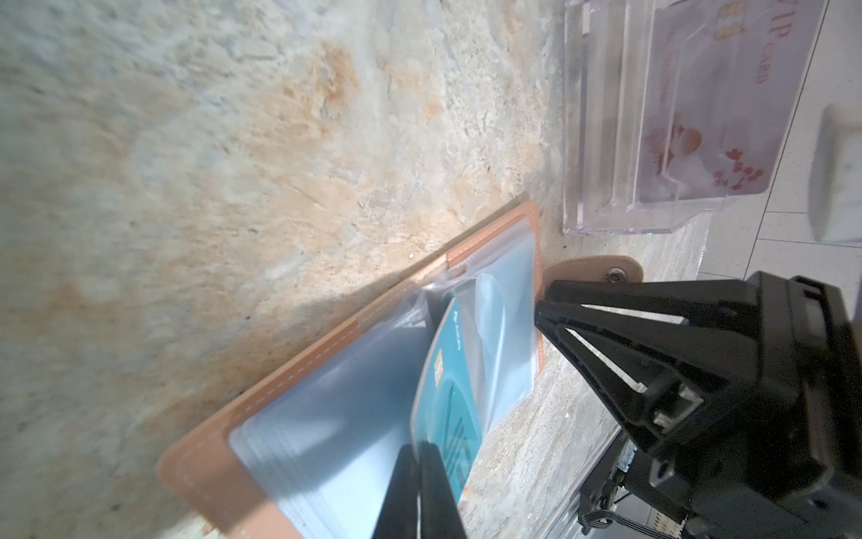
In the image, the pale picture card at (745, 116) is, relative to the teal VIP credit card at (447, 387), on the right.
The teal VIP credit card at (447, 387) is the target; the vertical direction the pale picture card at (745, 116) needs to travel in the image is down.
